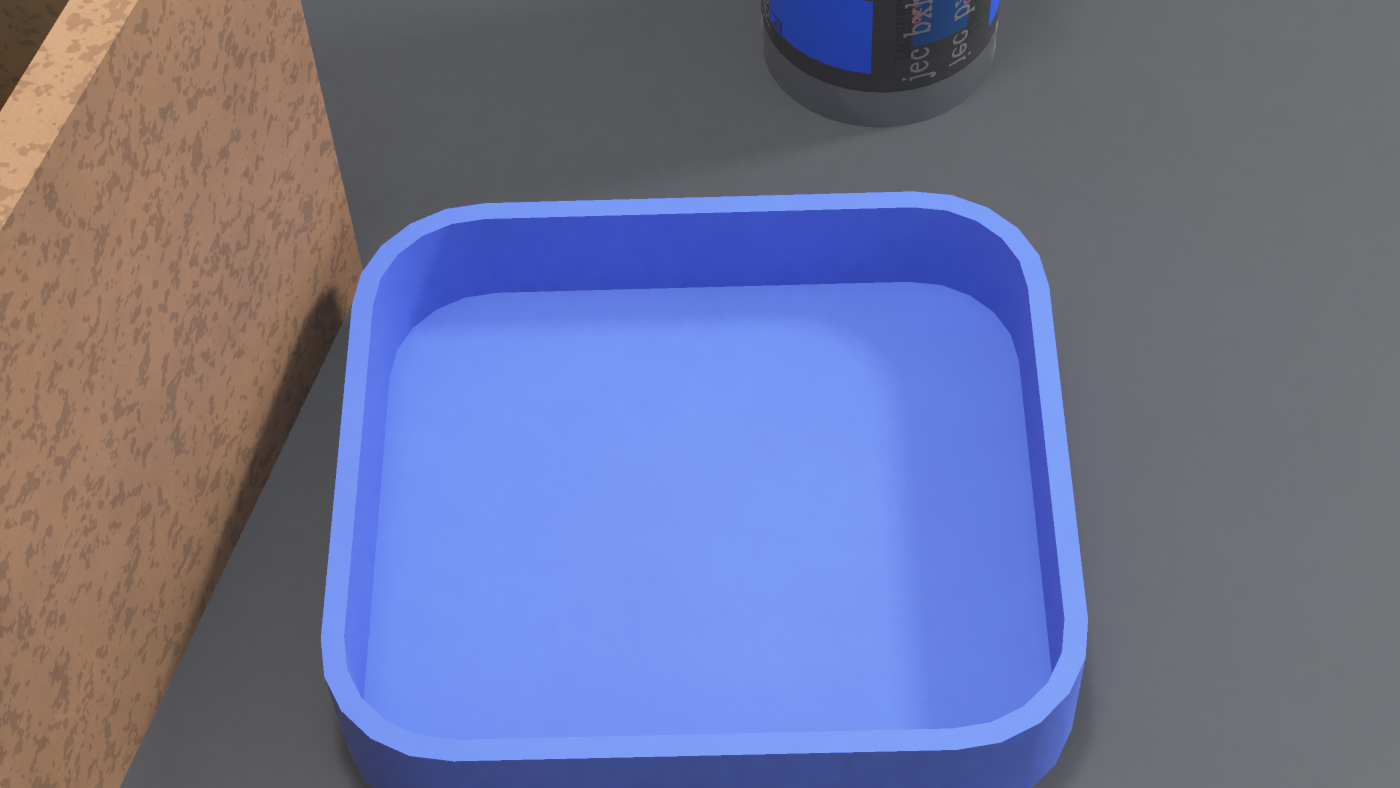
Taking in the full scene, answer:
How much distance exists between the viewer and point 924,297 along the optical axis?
2.194 ft

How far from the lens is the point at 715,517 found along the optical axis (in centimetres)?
62.9

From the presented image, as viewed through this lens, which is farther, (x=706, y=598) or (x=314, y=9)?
(x=314, y=9)

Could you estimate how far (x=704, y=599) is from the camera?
2.018 feet

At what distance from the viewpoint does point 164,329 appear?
56.0 cm

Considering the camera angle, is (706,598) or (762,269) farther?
(762,269)

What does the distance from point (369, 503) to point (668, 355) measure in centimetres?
9.4

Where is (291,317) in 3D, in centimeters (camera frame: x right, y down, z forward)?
(-10.6, -2.0, 63.5)

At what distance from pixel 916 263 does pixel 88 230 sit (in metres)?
0.24

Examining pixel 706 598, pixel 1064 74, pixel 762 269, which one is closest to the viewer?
pixel 706 598

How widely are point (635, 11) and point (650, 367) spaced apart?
0.14 meters

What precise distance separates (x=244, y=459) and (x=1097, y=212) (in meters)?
0.25

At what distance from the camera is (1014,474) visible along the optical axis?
0.63 m

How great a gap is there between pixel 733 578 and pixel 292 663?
0.11 m

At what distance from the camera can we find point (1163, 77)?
2.353 ft

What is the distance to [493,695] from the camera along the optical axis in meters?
0.60

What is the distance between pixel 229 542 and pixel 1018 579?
202 mm

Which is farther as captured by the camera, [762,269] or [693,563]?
[762,269]

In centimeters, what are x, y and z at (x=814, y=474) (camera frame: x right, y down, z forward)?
(3.0, 2.1, 63.6)

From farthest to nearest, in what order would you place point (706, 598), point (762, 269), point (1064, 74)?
1. point (1064, 74)
2. point (762, 269)
3. point (706, 598)

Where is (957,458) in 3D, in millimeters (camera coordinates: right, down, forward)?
(67, 17, 638)

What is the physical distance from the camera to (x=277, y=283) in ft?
2.04

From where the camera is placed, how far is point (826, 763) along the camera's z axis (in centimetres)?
55.8
